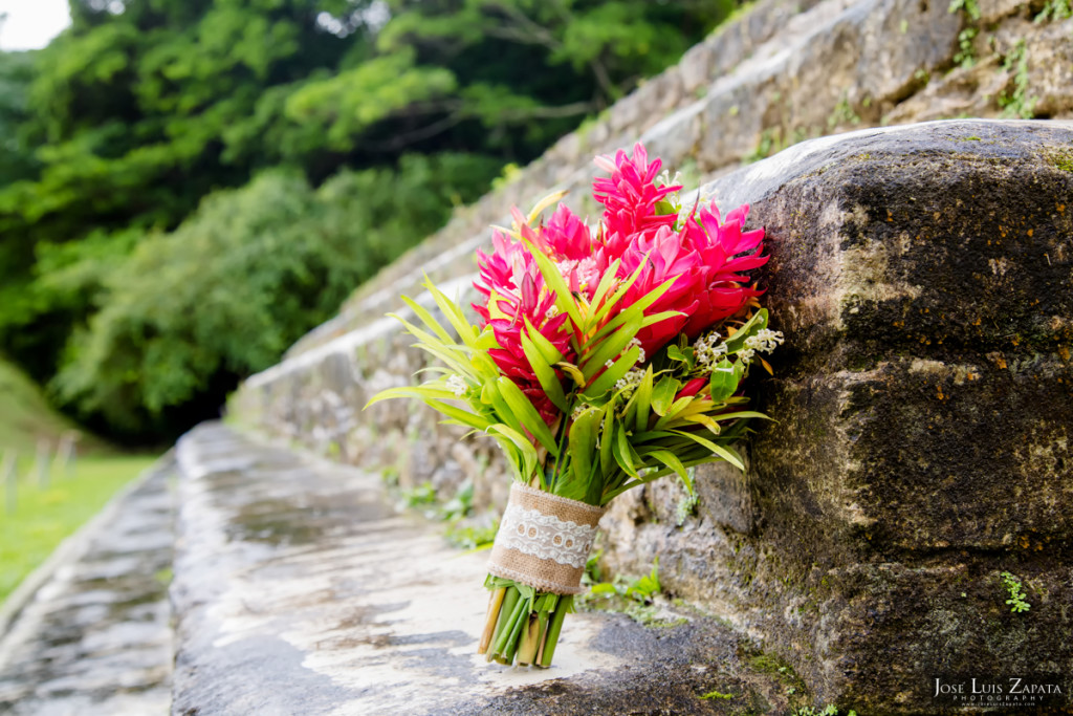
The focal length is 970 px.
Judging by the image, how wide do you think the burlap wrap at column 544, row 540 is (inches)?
2.7 inches

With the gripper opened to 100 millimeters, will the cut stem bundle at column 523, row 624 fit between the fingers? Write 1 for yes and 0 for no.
1

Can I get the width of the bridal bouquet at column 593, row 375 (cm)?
26.2 centimeters

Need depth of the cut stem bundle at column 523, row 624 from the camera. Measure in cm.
71.6 centimeters

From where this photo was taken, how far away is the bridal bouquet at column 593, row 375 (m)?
0.680 meters

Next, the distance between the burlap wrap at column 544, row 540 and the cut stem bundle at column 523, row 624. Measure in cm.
6.9 centimeters

